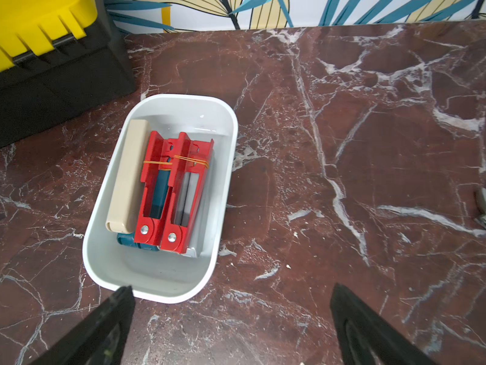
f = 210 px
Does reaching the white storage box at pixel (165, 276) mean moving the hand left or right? left
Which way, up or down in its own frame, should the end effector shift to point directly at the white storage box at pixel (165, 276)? down
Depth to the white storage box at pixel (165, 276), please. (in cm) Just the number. 27.7
